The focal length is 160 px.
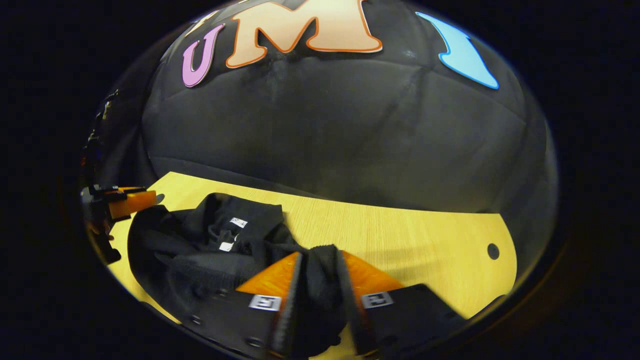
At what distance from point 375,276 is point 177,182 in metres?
0.545

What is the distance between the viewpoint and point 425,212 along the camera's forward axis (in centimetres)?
28.6

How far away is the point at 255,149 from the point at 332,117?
215 mm

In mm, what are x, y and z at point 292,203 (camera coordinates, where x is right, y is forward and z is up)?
(-45, 314, -17)

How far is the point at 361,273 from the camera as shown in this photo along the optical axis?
9.7 cm

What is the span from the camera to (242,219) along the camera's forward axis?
0.260 metres

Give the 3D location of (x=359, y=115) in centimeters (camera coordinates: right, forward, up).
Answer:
(8.4, 27.5, 17.5)

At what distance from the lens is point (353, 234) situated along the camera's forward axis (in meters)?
0.253

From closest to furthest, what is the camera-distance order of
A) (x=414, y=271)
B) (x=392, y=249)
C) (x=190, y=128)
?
(x=414, y=271) → (x=392, y=249) → (x=190, y=128)

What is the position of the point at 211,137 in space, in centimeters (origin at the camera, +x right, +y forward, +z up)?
(-32.0, 40.0, 20.2)

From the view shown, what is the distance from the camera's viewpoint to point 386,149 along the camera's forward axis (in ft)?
0.977

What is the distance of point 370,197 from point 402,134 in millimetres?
175

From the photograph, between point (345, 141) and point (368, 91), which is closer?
point (368, 91)

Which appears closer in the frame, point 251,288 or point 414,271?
point 251,288

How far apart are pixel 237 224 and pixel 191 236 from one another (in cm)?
9.5

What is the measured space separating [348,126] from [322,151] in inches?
3.27

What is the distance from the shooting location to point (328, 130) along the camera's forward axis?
312 mm

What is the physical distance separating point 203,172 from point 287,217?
0.431 metres

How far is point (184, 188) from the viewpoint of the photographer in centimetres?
33.9

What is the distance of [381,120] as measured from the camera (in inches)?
10.52

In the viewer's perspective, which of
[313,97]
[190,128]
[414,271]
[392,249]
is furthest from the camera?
[190,128]

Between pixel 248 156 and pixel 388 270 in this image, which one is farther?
pixel 248 156

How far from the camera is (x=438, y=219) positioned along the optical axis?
26.7cm
